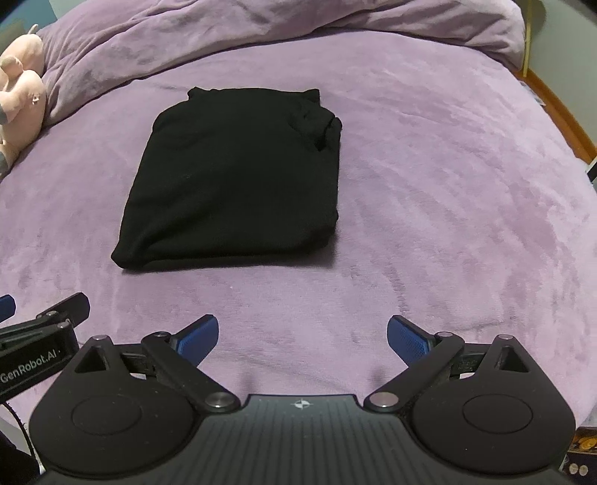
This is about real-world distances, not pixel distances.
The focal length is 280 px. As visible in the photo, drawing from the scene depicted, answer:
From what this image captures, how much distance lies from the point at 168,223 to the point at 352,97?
0.289 metres

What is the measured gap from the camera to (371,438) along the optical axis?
1.73 inches

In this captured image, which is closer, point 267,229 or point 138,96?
point 267,229

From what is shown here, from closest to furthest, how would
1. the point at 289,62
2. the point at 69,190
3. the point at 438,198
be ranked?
the point at 438,198 → the point at 69,190 → the point at 289,62

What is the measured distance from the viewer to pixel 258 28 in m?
0.421

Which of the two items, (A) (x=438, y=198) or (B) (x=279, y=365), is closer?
(B) (x=279, y=365)

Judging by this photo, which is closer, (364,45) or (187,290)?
(187,290)

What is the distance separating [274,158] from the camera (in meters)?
0.282

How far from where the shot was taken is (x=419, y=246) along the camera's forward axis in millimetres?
233

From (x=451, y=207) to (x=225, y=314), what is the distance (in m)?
0.234

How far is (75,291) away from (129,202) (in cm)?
12.9

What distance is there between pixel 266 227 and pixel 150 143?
23.6cm

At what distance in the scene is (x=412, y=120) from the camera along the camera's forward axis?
0.308 meters

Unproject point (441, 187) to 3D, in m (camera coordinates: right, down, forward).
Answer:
(0.145, -0.068, 0.257)

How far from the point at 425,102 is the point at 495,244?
0.231 m

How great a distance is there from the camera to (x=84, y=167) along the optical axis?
346mm

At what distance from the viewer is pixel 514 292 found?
201mm

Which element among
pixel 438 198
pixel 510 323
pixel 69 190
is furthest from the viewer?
pixel 69 190

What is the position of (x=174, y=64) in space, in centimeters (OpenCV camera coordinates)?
(-27.9, -41.1, 45.4)

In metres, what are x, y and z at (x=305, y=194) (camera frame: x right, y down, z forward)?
(0.003, -0.055, 0.257)

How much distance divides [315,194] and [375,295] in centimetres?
10.8

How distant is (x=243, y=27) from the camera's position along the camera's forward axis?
0.418 meters

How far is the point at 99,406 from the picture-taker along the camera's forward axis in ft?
0.141
